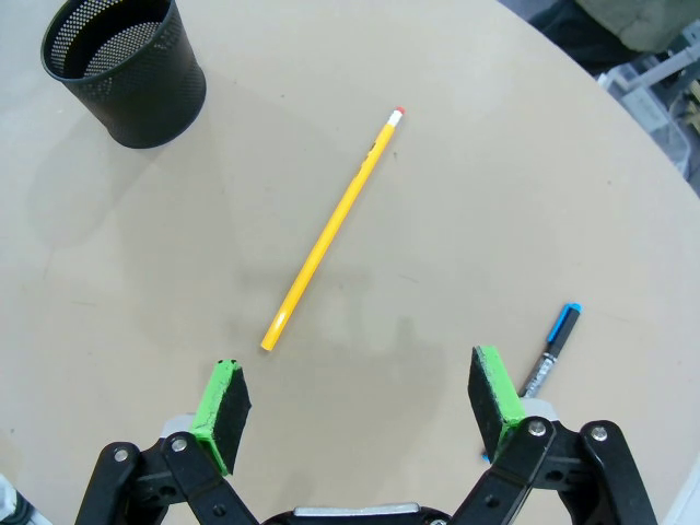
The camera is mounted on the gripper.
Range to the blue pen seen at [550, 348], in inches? 10.2
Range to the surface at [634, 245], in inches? 11.4
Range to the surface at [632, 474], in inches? 2.6
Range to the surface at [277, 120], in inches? 10.0
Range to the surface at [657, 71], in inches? 42.6
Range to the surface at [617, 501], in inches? 2.4
